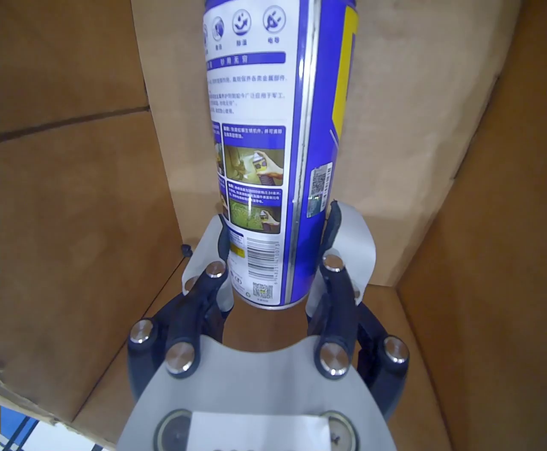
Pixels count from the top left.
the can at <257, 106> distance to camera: 70 mm
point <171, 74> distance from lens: 129 mm
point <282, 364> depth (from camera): 56 mm
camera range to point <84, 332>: 125 mm
